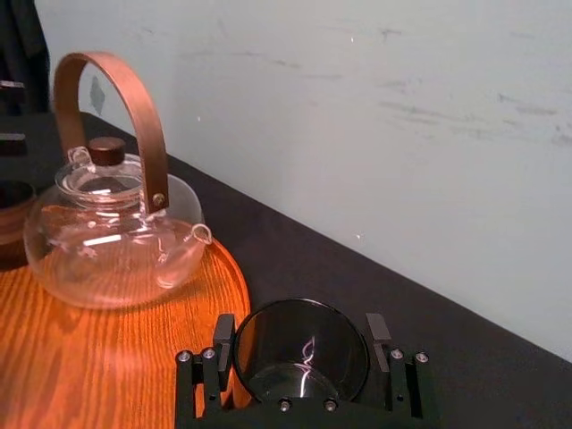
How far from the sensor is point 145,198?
9.95 inches

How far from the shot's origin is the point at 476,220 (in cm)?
31.3

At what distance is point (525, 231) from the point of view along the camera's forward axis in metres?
0.290

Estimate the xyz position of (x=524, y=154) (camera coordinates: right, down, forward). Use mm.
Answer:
(186, -52, 274)

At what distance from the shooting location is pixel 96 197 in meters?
0.261

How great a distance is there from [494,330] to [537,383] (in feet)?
0.176

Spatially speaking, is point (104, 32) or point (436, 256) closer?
point (436, 256)

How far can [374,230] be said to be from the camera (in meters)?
0.386

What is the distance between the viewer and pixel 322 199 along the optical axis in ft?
1.386

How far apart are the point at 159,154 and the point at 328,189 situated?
216 millimetres

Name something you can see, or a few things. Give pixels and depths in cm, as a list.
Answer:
- tray (108, 366): 24.3 cm

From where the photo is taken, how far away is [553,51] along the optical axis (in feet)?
0.802

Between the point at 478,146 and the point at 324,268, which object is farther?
the point at 324,268

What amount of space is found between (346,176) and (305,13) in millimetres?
174

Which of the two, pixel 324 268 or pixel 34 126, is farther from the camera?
pixel 34 126

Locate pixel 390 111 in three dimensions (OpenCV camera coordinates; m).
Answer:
(0.097, -0.104, 0.334)

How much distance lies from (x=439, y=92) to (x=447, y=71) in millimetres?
18

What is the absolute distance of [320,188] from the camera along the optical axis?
0.418 metres
